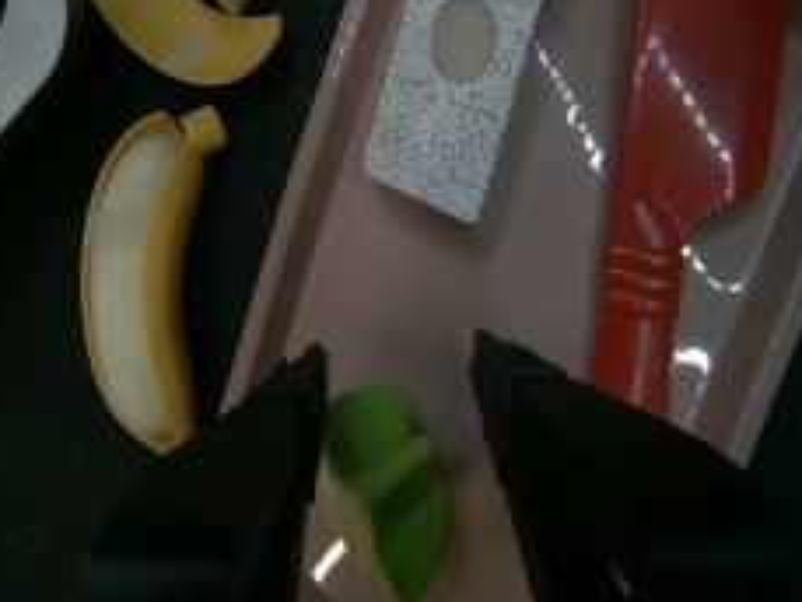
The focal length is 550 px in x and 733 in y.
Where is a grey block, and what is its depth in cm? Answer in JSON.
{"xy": [453, 82], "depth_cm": 15.8}
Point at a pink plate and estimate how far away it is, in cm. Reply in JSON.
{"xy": [534, 285], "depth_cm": 17.5}
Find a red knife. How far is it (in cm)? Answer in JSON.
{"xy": [674, 173], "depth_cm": 15.6}
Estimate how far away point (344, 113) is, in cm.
17.8
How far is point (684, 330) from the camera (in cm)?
16.5
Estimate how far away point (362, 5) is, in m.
0.172
